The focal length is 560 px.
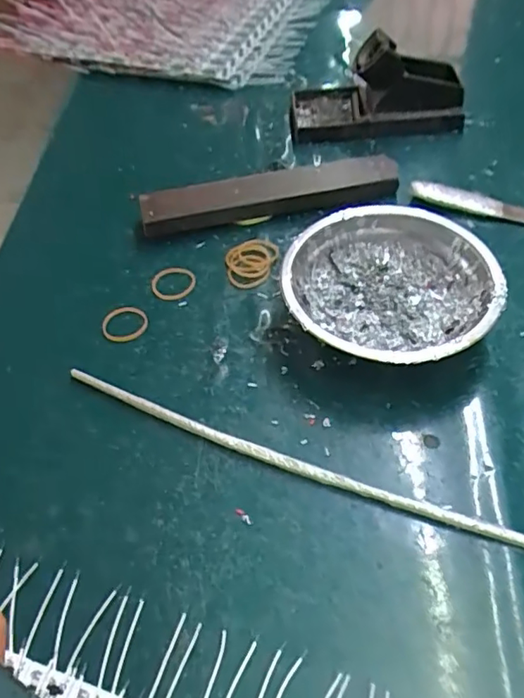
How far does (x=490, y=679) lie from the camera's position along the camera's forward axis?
233mm

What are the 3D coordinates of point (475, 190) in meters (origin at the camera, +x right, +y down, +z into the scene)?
(0.161, -0.120, 0.422)

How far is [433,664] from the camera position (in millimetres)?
238

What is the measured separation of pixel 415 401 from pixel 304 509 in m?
0.090

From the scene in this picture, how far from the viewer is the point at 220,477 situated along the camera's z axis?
0.990 feet

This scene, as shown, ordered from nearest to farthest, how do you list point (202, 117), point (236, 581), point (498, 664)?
point (498, 664) → point (236, 581) → point (202, 117)

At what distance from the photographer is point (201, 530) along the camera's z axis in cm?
28.4

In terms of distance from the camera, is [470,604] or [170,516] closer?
[470,604]

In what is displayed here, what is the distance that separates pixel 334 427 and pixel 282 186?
0.194 metres

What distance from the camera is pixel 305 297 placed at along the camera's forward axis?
1.149ft

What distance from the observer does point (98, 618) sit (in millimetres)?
259

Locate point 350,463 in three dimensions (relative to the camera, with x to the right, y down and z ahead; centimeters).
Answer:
(4.8, 6.2, 30.2)

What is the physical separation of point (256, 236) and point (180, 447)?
0.182 metres

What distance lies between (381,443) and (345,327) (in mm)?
79

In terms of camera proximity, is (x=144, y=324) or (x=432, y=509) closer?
(x=432, y=509)

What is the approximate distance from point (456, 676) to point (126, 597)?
150 millimetres

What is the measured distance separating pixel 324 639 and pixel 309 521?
0.180ft

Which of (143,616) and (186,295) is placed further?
(186,295)

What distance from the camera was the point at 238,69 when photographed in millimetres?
544

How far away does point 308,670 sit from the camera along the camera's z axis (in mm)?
239

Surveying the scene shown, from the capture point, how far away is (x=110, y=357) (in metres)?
0.361

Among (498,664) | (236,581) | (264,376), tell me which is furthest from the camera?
(264,376)

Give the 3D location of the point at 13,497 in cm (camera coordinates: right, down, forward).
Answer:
(-13.7, 8.2, 30.8)
